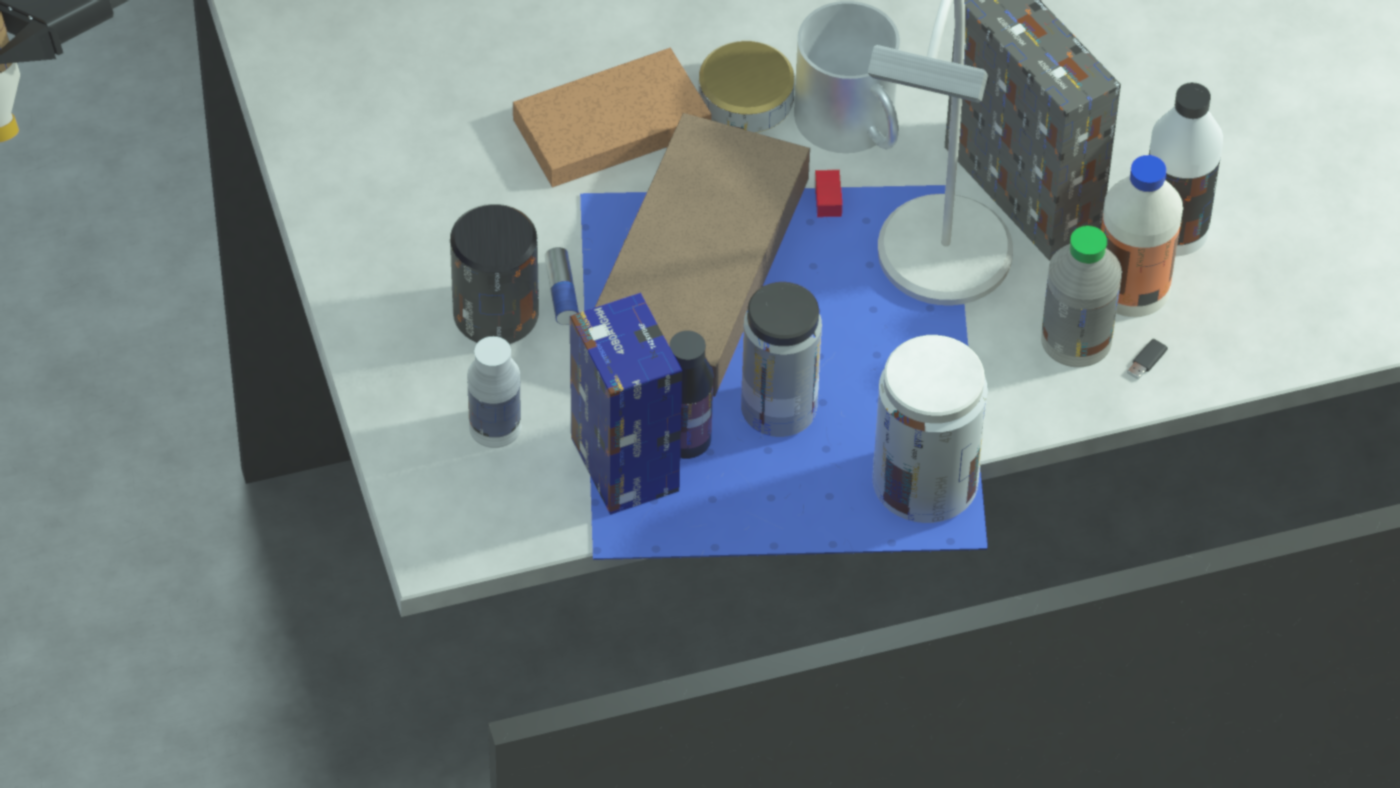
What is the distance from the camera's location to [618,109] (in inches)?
171.94

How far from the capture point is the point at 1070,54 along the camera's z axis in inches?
164.70

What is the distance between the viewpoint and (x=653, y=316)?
4.204 meters

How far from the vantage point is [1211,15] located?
14.690ft

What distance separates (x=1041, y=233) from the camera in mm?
4292

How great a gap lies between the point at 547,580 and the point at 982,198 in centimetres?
54.4

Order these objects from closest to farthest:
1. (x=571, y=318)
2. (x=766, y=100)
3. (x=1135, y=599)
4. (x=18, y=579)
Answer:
(x=1135, y=599) → (x=571, y=318) → (x=766, y=100) → (x=18, y=579)

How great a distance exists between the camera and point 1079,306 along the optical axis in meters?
4.170

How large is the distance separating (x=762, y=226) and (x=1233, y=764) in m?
0.651

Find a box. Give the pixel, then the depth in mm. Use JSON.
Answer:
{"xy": [607, 116], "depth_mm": 4362}

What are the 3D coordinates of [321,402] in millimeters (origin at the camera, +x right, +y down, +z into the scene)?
(-384, 9, 5031)

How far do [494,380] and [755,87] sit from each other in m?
0.429

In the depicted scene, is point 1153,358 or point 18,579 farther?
point 18,579

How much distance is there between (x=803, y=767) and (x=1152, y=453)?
144.4cm

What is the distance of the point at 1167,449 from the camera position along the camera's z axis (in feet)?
16.886

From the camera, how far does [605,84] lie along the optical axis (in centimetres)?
438.4

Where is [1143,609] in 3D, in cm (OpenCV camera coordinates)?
(33.4, 16.2, 373.4)

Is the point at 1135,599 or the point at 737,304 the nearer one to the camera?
the point at 1135,599
